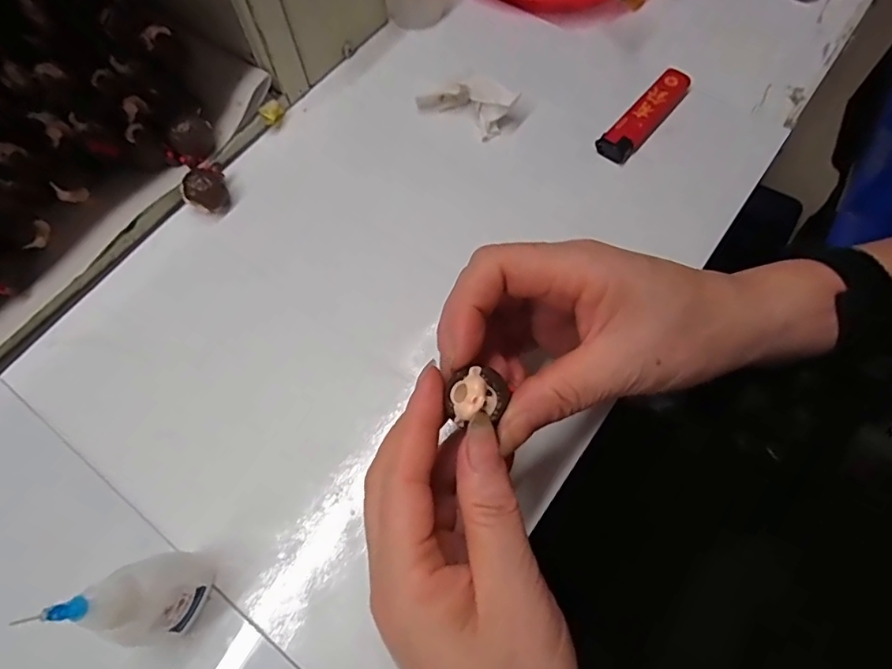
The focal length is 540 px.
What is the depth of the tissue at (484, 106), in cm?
34.3
